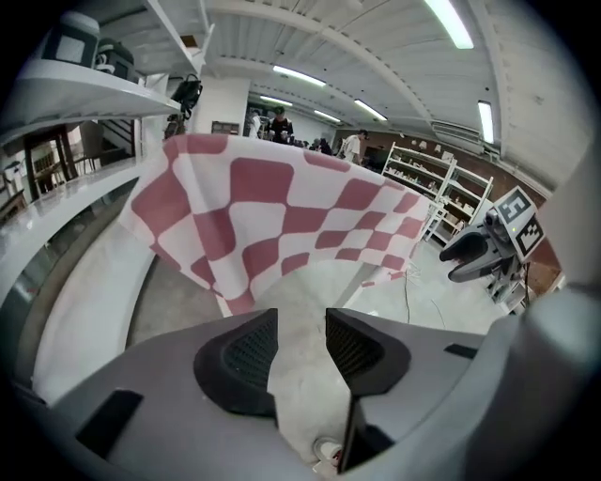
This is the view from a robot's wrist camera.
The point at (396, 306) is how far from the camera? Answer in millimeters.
Estimated at 926 mm.
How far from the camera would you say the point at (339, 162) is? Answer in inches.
I'd say 8.3 in.
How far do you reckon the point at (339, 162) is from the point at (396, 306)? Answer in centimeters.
They're about 119.6 cm apart.
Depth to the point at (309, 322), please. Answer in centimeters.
That's 71.9 cm.
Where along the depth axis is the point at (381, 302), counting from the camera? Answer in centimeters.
Roughly 94.0 cm.
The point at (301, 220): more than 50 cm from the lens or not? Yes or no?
No.
